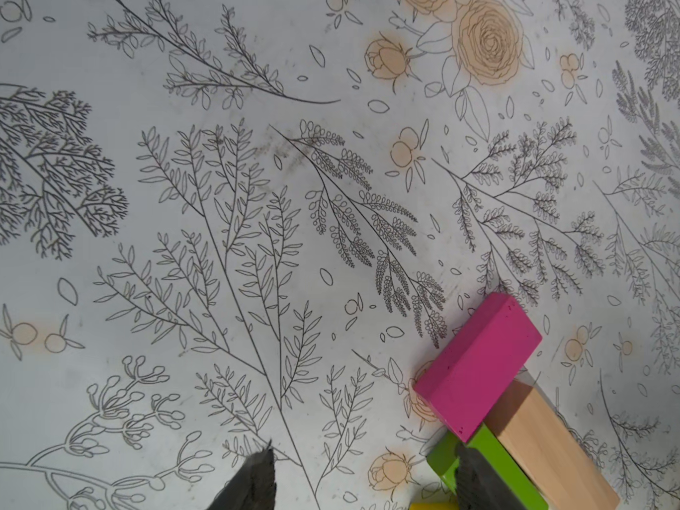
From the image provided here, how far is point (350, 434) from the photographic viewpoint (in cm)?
14.4

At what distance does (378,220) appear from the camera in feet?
0.487

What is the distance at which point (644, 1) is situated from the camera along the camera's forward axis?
19.2 cm

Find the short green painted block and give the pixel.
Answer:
(491,465)

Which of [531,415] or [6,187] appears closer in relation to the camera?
[6,187]

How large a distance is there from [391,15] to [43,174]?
0.145 m

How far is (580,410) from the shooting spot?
0.179m

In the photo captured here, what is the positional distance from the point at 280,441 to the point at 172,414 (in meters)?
0.043

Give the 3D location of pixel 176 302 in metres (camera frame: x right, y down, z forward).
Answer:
(-0.060, 0.017, 0.127)

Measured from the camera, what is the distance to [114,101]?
123 mm

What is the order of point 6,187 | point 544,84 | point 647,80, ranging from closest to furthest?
point 6,187 → point 544,84 → point 647,80

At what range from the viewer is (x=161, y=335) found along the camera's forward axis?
12.6 cm

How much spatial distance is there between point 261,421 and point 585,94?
225mm

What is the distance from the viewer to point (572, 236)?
17.8cm

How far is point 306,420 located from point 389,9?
17.0cm

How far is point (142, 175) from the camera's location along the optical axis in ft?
0.411

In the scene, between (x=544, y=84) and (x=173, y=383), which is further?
(x=544, y=84)

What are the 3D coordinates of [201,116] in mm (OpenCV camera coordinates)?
(-51, -48, 130)
